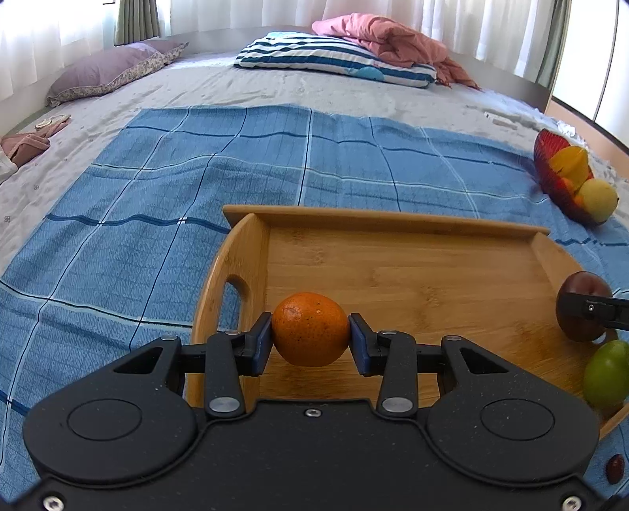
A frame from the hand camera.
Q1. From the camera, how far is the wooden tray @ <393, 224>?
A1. around 10.6 in

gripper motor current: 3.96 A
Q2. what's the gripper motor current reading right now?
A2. 3.96 A

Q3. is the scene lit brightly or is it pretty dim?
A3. brightly lit, with daylight

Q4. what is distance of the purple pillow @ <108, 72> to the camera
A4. around 27.7 in

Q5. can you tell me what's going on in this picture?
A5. a black gripper is at an orange fruit over a wooden tray on a bed with a blue cover, with more fruit off to the right and pillows at the back.

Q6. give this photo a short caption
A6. gripper reaching for an orange on a bed

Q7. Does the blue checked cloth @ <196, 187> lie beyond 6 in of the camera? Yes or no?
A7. yes

